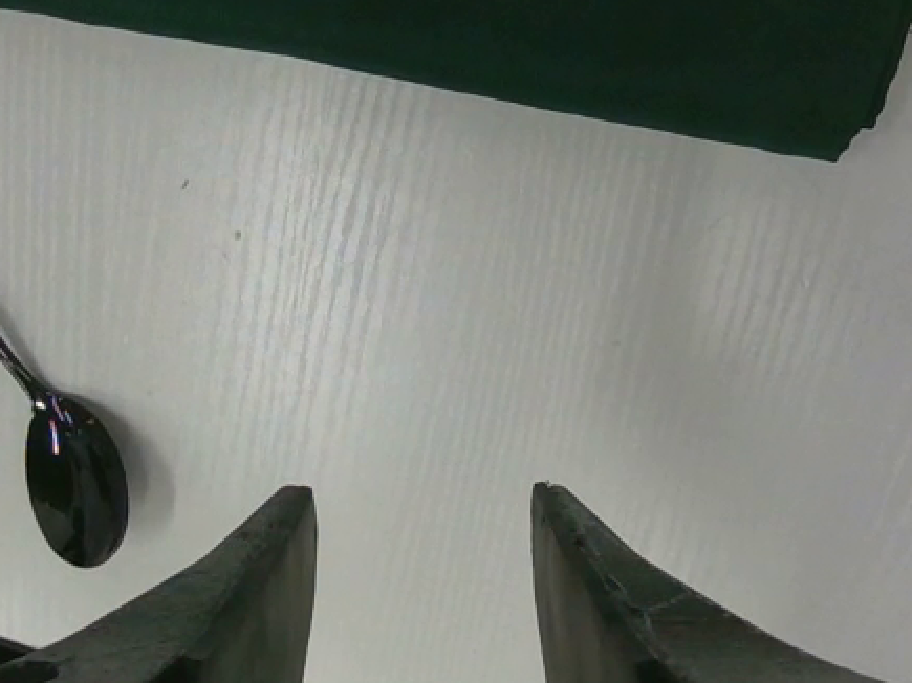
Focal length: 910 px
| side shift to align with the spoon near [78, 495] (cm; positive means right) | -10.6 |
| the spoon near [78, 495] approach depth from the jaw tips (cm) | 7.1 |
